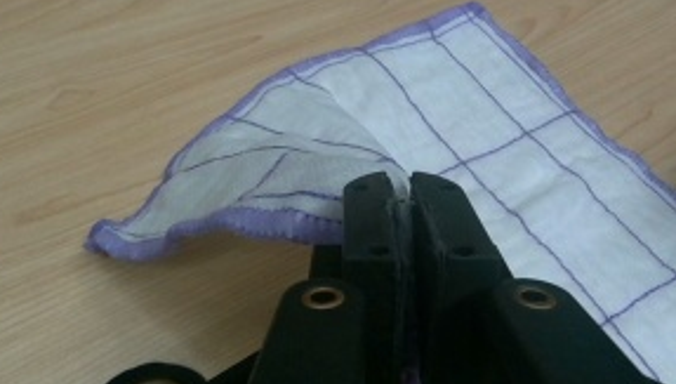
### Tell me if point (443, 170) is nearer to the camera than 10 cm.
Nope.

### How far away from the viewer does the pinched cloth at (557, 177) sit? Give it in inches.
10 in.

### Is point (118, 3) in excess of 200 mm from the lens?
Yep.

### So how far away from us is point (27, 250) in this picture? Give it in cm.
19 cm.

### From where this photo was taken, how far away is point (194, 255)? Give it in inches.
8 in.

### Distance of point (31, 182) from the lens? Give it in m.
0.21 m.

